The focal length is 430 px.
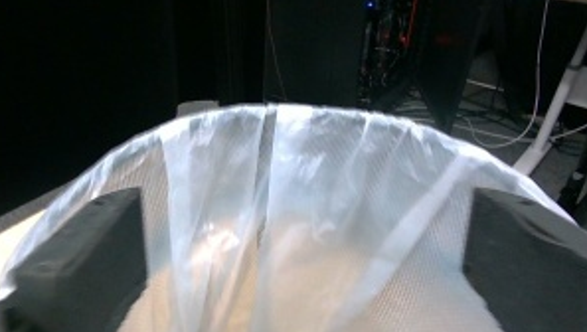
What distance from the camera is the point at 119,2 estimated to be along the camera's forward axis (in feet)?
3.476

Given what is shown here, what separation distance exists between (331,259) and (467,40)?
1443mm

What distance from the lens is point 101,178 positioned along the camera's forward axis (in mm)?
216

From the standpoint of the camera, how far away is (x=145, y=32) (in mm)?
1143

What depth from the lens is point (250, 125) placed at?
26.7 cm

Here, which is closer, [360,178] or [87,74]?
[360,178]

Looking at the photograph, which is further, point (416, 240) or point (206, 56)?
point (206, 56)

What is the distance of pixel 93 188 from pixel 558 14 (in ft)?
6.783

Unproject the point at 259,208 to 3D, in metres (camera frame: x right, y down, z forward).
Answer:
(-0.022, 0.028, 0.279)

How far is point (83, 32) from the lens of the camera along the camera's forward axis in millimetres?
1027

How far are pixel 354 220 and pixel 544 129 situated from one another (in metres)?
1.872

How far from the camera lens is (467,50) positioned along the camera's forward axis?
4.997 feet

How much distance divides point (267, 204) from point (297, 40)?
1209 millimetres

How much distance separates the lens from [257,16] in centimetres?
129.4

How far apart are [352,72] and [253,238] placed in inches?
55.48

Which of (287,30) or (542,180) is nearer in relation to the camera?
(287,30)

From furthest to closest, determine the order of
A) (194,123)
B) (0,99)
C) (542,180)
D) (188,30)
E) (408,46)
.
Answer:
(408,46), (542,180), (188,30), (0,99), (194,123)

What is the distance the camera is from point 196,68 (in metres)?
1.389

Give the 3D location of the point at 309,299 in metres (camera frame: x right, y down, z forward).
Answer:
(0.011, 0.093, 0.299)

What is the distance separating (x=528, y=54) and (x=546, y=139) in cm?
39.4

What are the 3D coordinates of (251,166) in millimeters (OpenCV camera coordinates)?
(-27, 1, 272)

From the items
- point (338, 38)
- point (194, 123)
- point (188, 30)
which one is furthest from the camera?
point (338, 38)

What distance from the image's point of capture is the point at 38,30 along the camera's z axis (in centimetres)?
95.9
